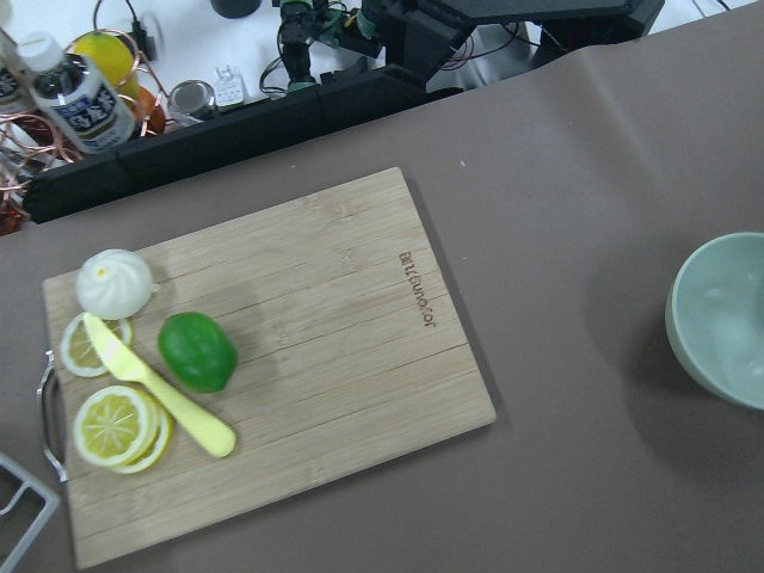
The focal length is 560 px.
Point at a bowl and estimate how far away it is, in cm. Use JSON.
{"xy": [714, 305], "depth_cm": 46.8}
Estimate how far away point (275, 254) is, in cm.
48.7
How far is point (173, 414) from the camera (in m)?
0.43
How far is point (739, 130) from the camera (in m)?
0.52
